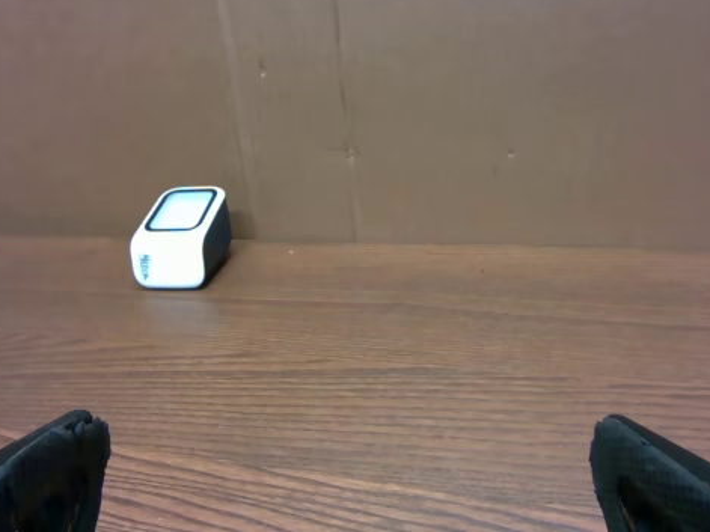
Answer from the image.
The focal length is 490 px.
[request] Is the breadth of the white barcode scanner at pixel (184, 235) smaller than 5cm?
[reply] no
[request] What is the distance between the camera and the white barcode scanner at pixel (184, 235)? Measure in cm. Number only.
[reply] 55
